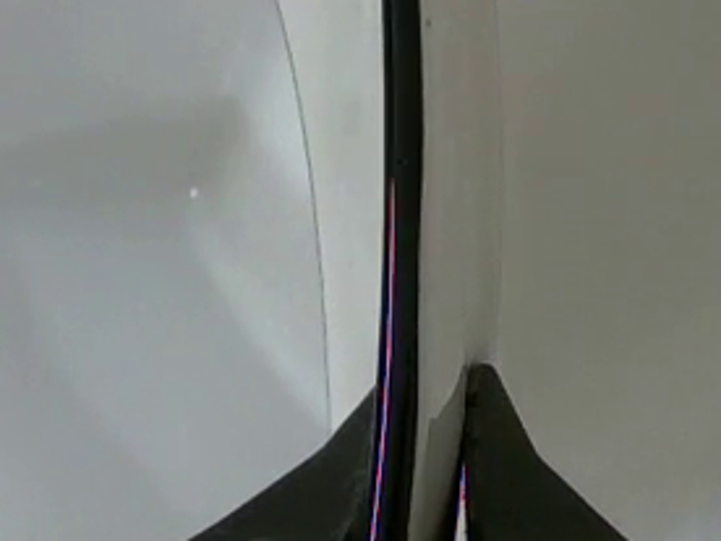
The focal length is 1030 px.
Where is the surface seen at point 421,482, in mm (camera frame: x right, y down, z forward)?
(6, 21, 104)

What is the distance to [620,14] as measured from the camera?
0.839 feet

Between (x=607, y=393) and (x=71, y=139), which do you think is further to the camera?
(x=71, y=139)

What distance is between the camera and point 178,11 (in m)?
0.38

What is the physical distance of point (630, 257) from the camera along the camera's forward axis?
24.9cm

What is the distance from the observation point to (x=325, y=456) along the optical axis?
10.6 centimetres

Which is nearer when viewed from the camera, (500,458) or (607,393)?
(500,458)

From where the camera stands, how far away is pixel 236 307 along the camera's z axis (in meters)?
0.39

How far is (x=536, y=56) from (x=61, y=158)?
19.6cm

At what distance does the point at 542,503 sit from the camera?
0.09 metres

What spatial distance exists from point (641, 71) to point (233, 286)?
19.4 cm

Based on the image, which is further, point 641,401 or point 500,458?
point 641,401

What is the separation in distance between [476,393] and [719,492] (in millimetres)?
126

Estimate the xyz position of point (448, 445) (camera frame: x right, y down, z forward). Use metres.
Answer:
(0.010, 0.019, 0.111)

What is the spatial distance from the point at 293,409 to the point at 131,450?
55 mm

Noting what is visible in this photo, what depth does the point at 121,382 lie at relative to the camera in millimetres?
362

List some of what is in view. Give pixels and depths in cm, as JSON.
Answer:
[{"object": "plate", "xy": [421, 27], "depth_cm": 10.3}]

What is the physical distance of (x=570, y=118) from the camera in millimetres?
266
